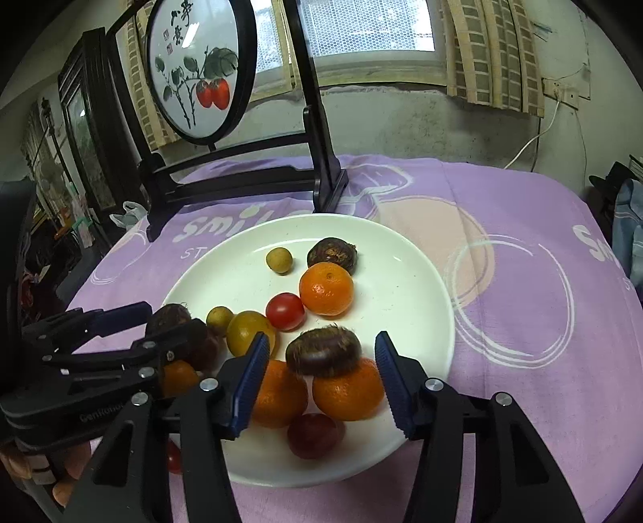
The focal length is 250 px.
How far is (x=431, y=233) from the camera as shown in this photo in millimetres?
243

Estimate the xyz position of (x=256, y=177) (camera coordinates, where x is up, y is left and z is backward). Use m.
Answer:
(0.144, 0.099, -0.339)

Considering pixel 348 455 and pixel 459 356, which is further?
pixel 459 356

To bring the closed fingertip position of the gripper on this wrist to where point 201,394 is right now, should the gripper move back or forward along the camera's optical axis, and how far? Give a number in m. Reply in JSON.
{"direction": "back", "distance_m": 0.060}

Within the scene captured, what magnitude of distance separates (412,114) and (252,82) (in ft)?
2.364

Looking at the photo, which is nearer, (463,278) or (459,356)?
(459,356)

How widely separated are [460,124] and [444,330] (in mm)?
860

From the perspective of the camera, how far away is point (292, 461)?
11.9 cm

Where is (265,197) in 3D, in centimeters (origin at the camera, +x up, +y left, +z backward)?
(12.2, 9.1, -37.4)

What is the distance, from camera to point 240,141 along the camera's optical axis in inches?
36.57

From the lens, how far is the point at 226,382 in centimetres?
8.1

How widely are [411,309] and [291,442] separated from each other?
5.14 inches

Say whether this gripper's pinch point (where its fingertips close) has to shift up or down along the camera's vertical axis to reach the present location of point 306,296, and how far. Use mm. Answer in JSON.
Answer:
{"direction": "up", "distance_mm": 20}

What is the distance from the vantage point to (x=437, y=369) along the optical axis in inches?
5.21

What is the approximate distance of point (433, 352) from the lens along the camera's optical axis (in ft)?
0.475

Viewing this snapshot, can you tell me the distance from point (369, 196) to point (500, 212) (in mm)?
179

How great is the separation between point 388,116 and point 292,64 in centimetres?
40.6

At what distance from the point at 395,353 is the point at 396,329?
0.088m

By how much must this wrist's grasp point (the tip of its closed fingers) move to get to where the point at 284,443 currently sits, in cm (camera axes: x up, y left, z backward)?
(-7.3, 2.6, -0.3)

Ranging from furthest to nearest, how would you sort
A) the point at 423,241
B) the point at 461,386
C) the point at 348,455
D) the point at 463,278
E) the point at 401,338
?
the point at 423,241, the point at 463,278, the point at 401,338, the point at 461,386, the point at 348,455

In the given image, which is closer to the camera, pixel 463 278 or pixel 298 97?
pixel 463 278

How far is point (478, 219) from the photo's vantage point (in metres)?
0.244

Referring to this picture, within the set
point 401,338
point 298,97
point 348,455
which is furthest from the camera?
point 298,97

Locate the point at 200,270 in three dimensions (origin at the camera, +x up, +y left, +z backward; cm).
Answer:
(0.4, 13.3, -24.5)

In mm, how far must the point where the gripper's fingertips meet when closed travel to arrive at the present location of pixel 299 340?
17

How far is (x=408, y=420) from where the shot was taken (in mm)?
68

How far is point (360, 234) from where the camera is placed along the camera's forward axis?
24.2cm
